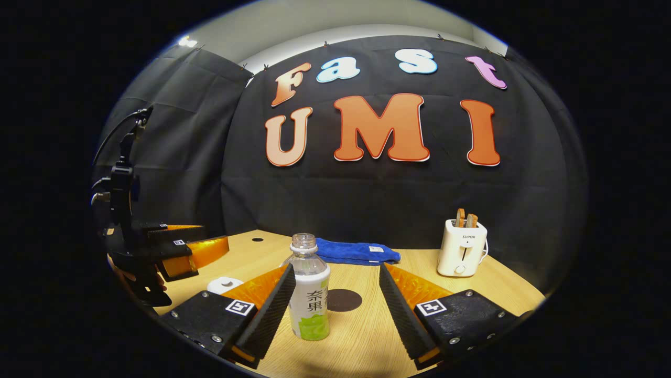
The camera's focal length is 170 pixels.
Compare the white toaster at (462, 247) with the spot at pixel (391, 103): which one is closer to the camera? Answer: Should be the white toaster at (462, 247).
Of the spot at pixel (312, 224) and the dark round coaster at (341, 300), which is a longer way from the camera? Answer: Farther: the spot at pixel (312, 224)
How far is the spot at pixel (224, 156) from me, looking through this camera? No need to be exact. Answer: Maybe 36 inches.
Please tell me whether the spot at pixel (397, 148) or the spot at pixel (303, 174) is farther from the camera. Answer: the spot at pixel (303, 174)
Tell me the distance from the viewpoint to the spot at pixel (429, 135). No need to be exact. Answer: Approximately 18 inches.
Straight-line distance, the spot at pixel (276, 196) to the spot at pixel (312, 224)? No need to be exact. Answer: Best guess: 9 inches.
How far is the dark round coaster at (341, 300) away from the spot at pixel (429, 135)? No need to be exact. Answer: About 23 inches.
